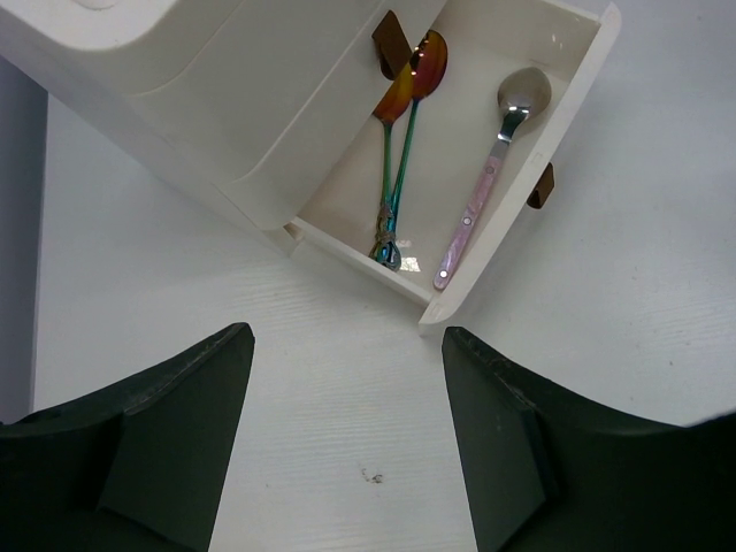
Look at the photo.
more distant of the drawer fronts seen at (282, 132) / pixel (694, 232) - Pixel (694, 232).
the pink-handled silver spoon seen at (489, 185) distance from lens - 0.357 metres.
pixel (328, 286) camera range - 0.372 metres.
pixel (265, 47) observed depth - 0.195 metres.
